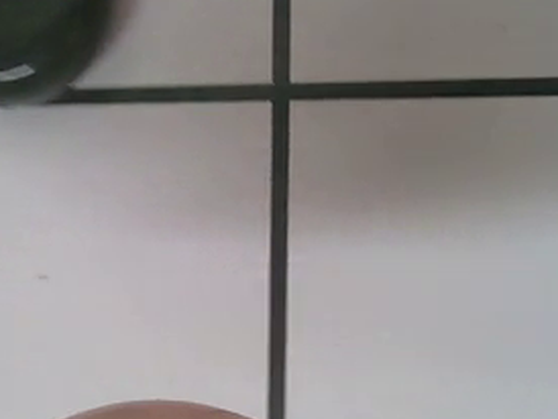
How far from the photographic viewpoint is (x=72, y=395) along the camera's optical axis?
183mm

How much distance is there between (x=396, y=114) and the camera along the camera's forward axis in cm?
17.9

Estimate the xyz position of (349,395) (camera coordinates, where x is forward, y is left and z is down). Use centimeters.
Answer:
(17.9, -1.5, 4.0)

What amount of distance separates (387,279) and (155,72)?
69 millimetres

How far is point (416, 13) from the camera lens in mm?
179

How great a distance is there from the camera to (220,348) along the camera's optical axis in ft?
0.593

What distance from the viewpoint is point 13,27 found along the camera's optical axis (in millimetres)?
165

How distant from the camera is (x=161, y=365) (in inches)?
7.15

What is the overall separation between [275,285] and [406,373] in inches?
1.30

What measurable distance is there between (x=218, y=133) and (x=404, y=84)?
41 mm

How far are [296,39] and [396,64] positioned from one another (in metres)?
0.022

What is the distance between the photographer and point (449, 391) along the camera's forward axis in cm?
17.7

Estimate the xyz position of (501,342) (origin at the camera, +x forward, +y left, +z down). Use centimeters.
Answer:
(17.7, -4.6, 2.8)

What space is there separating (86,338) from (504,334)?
91mm

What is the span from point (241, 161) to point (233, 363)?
0.148 ft

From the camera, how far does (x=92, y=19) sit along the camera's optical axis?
0.169 meters

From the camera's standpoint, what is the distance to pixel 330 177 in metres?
0.179

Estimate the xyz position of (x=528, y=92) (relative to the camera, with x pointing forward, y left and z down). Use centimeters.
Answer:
(17.7, -5.1, -2.4)
